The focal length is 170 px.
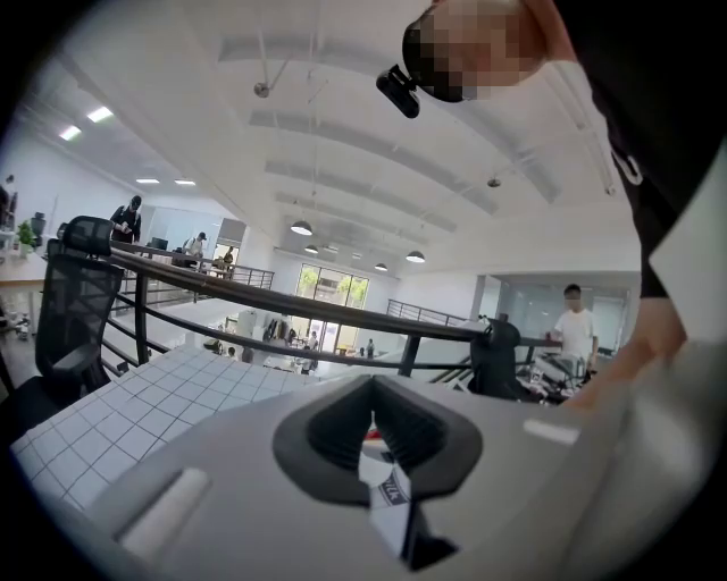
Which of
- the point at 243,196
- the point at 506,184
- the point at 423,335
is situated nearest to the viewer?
the point at 423,335

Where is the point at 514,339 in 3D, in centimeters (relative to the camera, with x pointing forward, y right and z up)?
(77.6, 83.5, -28.4)

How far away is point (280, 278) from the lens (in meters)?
5.952

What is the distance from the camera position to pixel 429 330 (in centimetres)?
78.9

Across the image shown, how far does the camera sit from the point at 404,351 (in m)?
0.802

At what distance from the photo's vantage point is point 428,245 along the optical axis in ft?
18.786

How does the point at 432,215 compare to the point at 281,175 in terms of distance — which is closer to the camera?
the point at 281,175

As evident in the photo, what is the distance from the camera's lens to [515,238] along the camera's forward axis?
121.16 inches

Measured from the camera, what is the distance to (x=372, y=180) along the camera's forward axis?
145.37 inches

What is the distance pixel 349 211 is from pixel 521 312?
6041 mm

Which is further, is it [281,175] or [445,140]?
[281,175]

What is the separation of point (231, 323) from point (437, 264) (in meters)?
8.084

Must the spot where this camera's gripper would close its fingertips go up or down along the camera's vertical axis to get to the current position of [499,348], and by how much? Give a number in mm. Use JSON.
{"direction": "down", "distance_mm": 250}

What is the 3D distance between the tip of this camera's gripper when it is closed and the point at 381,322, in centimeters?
63.4

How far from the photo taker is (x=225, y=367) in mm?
441

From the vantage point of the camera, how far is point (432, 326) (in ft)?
2.629

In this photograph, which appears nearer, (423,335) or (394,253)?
(423,335)

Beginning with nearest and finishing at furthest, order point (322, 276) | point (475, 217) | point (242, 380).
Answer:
point (242, 380) < point (475, 217) < point (322, 276)

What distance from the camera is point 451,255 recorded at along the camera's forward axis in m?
4.758

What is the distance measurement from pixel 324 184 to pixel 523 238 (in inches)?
189.95

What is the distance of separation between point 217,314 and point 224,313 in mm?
411

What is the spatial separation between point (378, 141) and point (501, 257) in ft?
11.793

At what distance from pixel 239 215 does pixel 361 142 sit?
10.916 ft

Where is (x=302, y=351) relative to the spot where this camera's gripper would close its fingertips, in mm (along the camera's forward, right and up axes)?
(580, -285, -211)

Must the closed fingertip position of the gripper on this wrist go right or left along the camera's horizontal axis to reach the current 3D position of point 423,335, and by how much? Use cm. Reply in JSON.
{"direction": "right", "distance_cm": 26.2}

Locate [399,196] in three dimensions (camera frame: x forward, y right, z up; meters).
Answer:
(4.091, 0.841, 2.435)

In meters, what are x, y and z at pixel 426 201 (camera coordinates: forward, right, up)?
(3.966, 1.525, 2.279)
